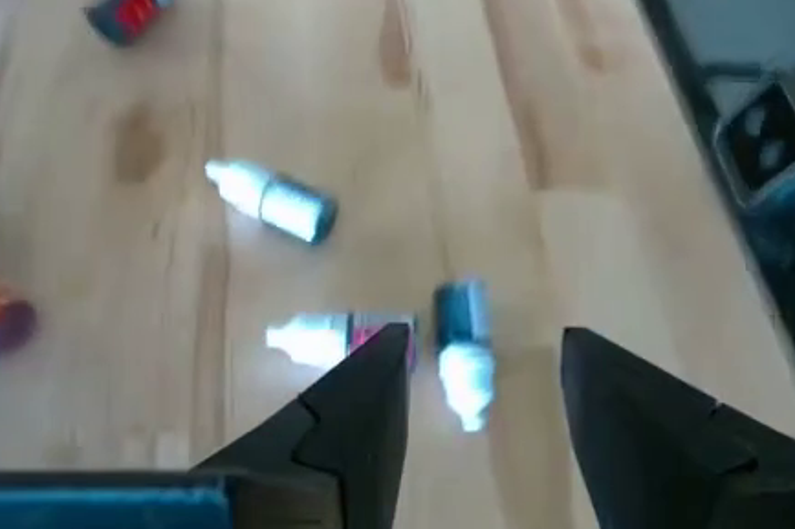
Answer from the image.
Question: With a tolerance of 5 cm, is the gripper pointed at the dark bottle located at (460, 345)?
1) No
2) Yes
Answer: 2)

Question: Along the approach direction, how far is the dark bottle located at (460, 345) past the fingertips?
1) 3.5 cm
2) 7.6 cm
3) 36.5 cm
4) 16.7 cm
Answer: 2)

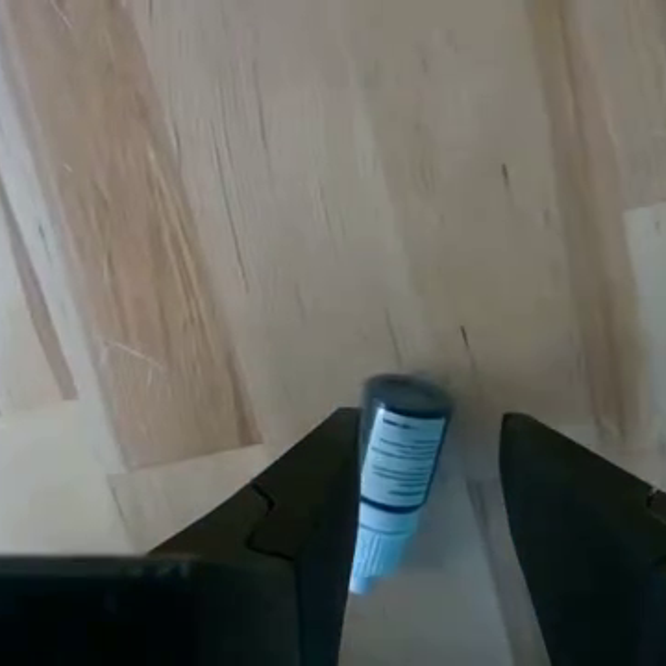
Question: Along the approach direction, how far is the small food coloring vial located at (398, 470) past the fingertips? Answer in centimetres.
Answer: 0.8 cm

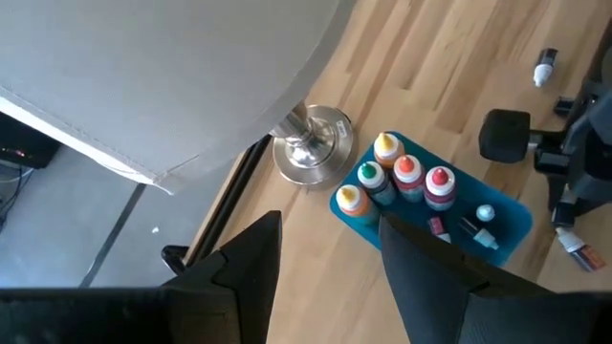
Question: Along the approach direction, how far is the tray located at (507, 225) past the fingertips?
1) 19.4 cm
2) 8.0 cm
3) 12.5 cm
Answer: 1)

